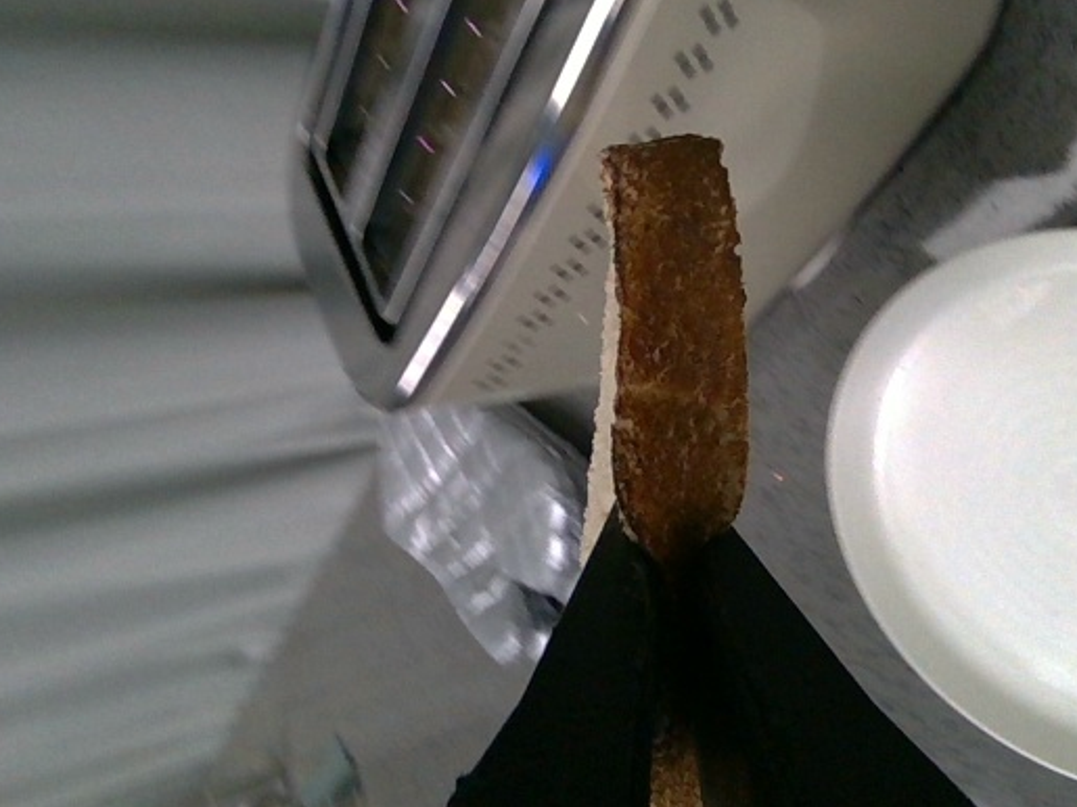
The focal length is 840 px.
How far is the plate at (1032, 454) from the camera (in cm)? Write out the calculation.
Actual span ≈ 18.1 cm
Edges: (1032, 235), (1032, 757)
Span in the image = 757 - 235 = 522 px
Distance = focal length · actual span / span in the image = 840 · 18.1 / 522 = 29.1 cm
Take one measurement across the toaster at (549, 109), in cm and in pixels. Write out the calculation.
Actual span ≈ 25.4 cm
Edges: (304, 109), (933, 109)
Span in the image = 933 - 304 = 629 px
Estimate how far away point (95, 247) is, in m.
0.48
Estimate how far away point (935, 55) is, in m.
0.28
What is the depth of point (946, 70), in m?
0.29
